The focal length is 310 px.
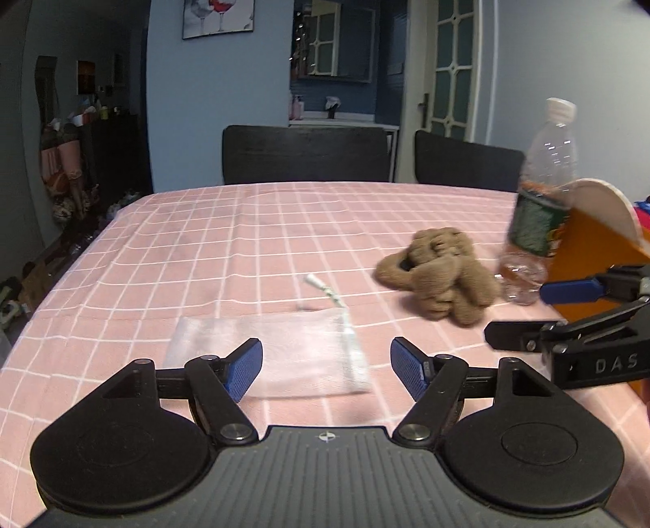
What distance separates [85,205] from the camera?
1.935 meters

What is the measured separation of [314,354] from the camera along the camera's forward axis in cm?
22.4

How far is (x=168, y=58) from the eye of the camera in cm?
129.4

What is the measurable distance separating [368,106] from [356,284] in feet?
7.751

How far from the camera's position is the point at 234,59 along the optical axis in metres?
1.401

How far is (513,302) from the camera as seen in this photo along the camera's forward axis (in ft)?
0.942

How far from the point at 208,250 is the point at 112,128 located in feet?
9.713

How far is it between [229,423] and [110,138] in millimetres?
3187

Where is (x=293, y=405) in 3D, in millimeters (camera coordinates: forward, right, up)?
(183, -22, -87)

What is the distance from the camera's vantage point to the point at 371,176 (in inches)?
27.67

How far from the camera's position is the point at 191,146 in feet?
5.333

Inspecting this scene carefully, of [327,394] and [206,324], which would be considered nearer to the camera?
[327,394]

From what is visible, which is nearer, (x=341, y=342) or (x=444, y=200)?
(x=341, y=342)

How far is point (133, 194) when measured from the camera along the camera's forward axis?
2626 millimetres

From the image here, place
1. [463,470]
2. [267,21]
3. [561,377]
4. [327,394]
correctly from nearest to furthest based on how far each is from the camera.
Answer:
[463,470] < [561,377] < [327,394] < [267,21]

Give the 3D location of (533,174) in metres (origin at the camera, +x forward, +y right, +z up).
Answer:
(0.233, 0.197, 0.092)

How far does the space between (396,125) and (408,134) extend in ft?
0.490

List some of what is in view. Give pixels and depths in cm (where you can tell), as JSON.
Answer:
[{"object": "brown plush toy", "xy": [441, 273], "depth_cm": 25.1}, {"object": "pink-checked table", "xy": [243, 243], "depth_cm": 38.1}, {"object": "white mesh pouch", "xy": [280, 351]}]
